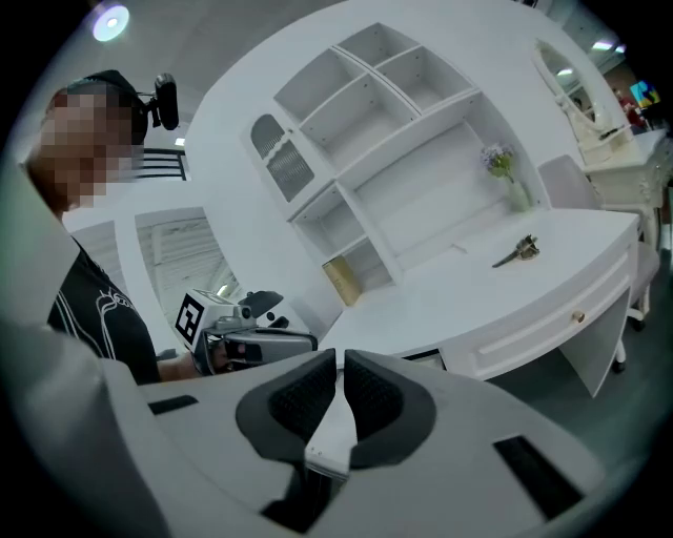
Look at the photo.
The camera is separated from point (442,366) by 0.320 m.
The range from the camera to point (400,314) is 0.441 m.
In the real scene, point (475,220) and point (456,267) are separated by 0.383 m, point to point.
